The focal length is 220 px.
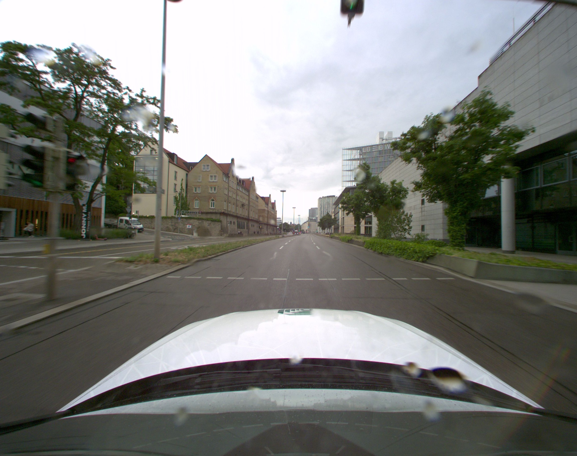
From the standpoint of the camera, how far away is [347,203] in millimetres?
36086

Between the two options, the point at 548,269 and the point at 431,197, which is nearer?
the point at 548,269

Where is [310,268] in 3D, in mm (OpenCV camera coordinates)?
(680, 1591, 8297)

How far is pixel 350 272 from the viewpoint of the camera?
740 centimetres

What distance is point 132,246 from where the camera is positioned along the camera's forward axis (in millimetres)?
18876

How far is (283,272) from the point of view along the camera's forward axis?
7.45 m

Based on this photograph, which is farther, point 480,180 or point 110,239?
point 110,239

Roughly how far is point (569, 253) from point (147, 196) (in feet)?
199

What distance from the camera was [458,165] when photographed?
12186 mm

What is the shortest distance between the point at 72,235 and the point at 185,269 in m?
22.9

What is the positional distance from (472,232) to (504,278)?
66.6 feet

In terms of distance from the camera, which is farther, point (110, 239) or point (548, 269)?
point (110, 239)

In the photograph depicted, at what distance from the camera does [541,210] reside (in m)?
14.7

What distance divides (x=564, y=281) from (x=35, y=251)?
2610 cm

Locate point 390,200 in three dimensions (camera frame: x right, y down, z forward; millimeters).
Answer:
(10055, -2604, 22174)

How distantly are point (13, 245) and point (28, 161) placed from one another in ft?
66.6

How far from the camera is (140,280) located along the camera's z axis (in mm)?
6071

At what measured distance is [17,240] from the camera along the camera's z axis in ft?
59.4

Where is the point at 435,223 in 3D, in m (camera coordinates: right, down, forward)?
(15.02, -0.37, 22.75)

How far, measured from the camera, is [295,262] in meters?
9.93

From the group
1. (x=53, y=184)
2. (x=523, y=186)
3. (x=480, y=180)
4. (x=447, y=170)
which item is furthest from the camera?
(x=523, y=186)

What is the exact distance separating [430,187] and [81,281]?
1705 cm

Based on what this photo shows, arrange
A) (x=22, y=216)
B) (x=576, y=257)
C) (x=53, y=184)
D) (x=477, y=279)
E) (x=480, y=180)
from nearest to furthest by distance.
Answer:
(x=53, y=184) → (x=477, y=279) → (x=480, y=180) → (x=576, y=257) → (x=22, y=216)
